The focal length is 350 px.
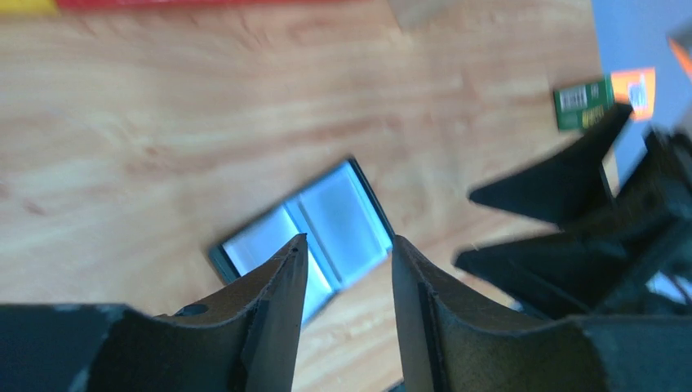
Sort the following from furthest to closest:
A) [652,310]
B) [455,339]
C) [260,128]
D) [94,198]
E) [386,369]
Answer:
[386,369] → [260,128] → [94,198] → [652,310] → [455,339]

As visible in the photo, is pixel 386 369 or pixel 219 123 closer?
pixel 219 123

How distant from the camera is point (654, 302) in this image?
0.572 feet

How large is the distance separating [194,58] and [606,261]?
0.305 m

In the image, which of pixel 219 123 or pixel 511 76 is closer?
pixel 219 123

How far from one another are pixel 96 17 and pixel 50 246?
0.159 metres

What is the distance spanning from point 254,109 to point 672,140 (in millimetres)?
281

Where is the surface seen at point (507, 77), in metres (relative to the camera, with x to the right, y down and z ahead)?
(0.205, -0.161, 0.464)

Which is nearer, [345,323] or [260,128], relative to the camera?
[260,128]

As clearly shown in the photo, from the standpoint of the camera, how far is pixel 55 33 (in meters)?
0.232

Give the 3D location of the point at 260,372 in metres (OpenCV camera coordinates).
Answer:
(-0.018, 0.034, 0.068)

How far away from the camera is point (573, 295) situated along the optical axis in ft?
0.648

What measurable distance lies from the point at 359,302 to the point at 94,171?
24.5cm

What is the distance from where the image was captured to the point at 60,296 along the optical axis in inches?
9.08

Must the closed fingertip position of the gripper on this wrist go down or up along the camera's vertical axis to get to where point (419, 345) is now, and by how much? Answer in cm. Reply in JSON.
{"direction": "down", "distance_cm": 1.7}

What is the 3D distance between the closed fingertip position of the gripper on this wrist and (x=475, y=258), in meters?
0.106

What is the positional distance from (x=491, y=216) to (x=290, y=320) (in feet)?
1.299

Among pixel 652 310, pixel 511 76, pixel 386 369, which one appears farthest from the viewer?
pixel 511 76

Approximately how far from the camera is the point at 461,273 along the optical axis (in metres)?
0.418

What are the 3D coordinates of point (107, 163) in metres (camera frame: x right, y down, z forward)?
(-0.172, -0.025, 0.245)

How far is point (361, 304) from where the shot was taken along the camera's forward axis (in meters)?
0.347

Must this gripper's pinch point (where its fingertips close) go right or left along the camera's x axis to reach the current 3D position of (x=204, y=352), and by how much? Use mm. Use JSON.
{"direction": "left", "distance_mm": 18}

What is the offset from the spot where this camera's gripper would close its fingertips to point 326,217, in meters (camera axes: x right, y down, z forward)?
(-0.022, -0.001, 0.167)

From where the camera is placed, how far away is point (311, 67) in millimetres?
324

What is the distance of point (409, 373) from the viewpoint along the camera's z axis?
98mm

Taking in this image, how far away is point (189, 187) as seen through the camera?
271 mm

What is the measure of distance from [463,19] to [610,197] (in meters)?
0.298
